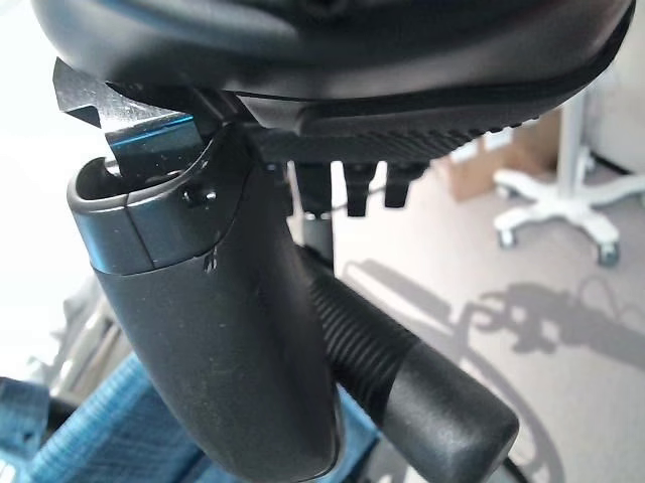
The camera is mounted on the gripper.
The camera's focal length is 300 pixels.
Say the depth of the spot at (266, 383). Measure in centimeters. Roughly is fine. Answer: Its depth is about 7 centimeters.
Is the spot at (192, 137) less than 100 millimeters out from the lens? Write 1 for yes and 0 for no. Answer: 1
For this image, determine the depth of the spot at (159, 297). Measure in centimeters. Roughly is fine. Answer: Around 6 centimeters.
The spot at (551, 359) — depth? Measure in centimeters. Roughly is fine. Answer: Depth: 71 centimeters.
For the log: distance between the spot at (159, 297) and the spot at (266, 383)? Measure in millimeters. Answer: roughly 33 millimeters
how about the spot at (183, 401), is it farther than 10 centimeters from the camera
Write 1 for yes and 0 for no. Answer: 0
